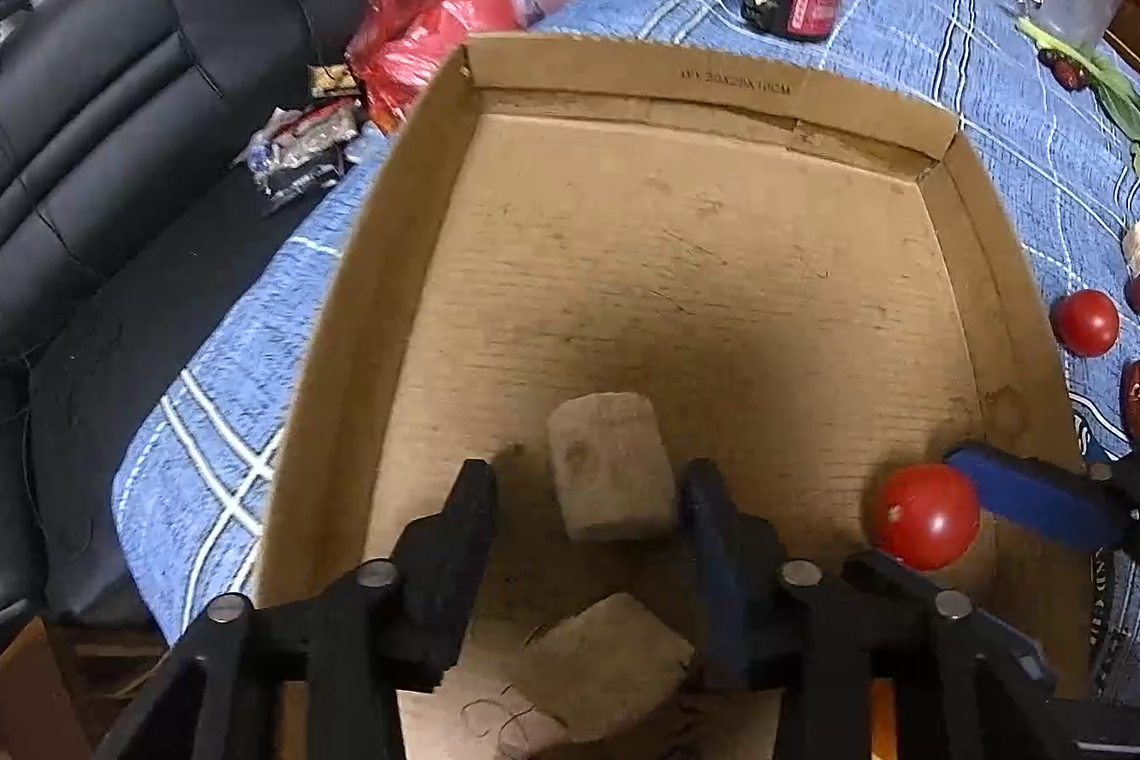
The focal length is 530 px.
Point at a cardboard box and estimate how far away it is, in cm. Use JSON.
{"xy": [777, 252], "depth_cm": 16.9}
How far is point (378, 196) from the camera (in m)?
0.133
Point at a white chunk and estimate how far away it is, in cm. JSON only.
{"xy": [611, 469], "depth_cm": 10.6}
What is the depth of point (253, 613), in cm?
6.4
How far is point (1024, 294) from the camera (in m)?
0.133
